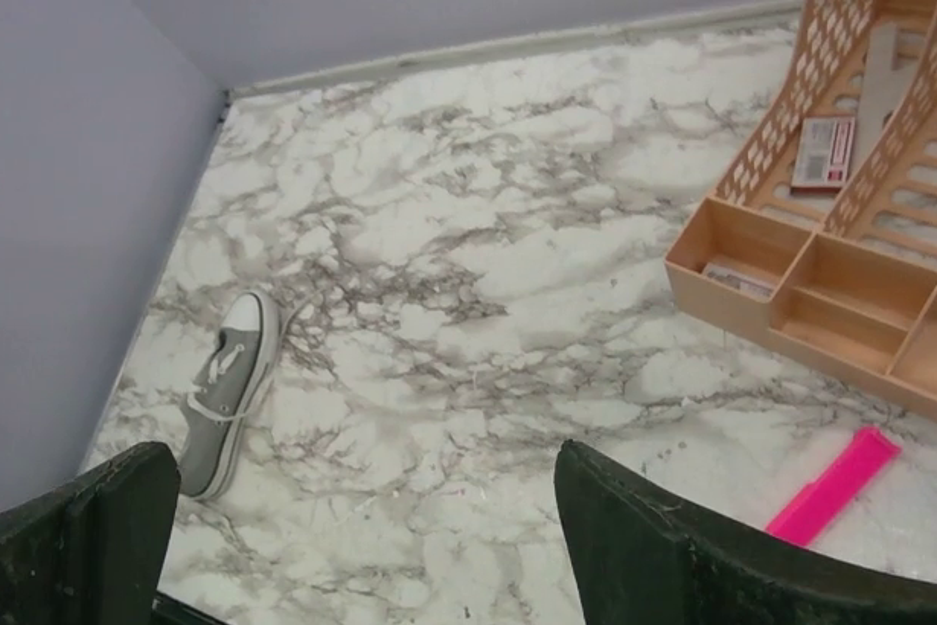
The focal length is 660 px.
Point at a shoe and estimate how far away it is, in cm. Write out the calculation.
Pixel: (232, 380)
Opposite edges: (187, 494), (265, 293)
Apparent size = √((265 − 187)² + (494 − 293)²) = 216 px
Real size ≈ 25.2 cm
Depth = focal length × real size / apparent size = 660 × 25.2 / 216 = 77.0 cm
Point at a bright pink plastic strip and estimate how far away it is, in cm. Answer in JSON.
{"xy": [811, 511], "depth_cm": 46.6}
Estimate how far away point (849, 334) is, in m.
0.484
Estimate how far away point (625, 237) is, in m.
0.629
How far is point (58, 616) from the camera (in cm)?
9.6
